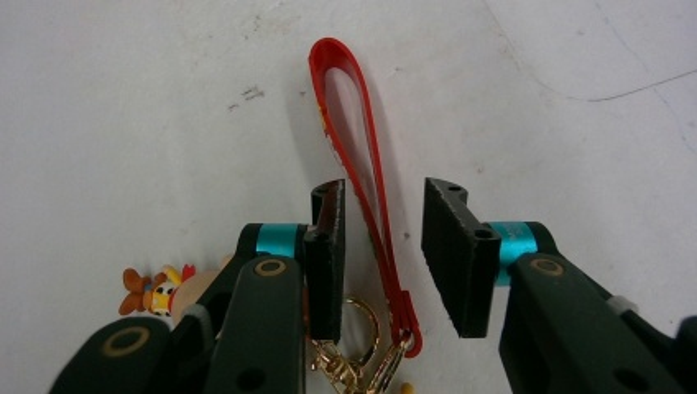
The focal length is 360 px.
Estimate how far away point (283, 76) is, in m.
0.143
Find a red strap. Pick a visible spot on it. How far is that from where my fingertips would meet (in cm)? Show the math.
Where the fingertips would meet: at (376, 217), depth: about 11.2 cm
Red strap: at (329, 53), depth: about 13.9 cm
Forward = object depth - fingertip depth = 13.9 - 11.2 = 2.7 cm
Right of the fingertips: about -1.6 cm
Down from the fingertips: about -6.2 cm
Distance = sqrt(forward^2 + right^2 + down^2) = sqrt(2.7^2 + (-1.6)^2 + (-6.2)^2) = 6.9 cm
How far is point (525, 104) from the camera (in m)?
0.129
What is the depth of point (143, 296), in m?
0.121
